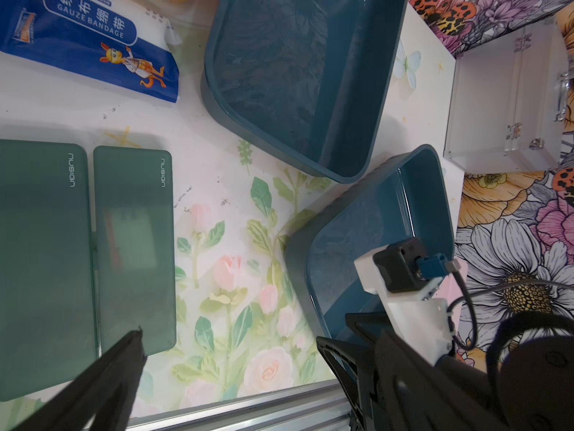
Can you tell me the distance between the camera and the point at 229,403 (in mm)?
318

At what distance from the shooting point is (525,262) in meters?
0.642

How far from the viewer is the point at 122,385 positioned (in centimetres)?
7.5

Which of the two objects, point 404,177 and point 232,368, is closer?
point 232,368

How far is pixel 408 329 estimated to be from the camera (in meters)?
0.209

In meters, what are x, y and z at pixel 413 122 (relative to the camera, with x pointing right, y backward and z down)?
(0.264, -0.537, -0.185)

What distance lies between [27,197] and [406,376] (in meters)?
0.267

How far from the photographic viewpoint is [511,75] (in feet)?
1.807

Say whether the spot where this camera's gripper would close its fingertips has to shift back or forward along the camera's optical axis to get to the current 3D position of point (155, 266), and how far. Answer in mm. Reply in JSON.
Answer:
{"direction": "forward", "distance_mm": 136}

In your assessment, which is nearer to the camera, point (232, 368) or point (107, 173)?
point (107, 173)

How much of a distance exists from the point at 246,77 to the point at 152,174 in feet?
0.557

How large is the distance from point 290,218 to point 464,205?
0.637m

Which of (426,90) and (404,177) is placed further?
(426,90)

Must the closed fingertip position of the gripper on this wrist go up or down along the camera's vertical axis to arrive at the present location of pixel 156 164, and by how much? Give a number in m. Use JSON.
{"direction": "up", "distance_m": 0.095}

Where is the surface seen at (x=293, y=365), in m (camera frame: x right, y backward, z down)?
(0.007, -0.380, 0.215)

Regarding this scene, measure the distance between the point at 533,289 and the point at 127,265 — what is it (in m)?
0.833

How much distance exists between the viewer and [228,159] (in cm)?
29.5

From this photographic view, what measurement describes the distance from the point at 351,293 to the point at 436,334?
23.7 cm

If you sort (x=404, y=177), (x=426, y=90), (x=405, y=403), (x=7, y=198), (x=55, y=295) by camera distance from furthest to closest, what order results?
1. (x=426, y=90)
2. (x=404, y=177)
3. (x=55, y=295)
4. (x=7, y=198)
5. (x=405, y=403)

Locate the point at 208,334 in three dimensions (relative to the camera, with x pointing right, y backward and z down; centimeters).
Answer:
(-9.8, -29.4, 13.7)

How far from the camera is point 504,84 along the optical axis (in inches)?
21.94

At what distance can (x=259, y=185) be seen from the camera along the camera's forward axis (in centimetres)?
32.5

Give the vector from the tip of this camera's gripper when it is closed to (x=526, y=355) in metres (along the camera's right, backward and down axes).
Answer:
(0.129, -0.040, 0.017)

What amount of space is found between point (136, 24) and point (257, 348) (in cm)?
37.2

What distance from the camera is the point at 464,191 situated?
0.755 m

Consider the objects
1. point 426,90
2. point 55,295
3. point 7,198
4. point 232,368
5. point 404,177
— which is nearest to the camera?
point 7,198

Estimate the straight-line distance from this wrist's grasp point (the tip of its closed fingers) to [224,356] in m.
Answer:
0.256
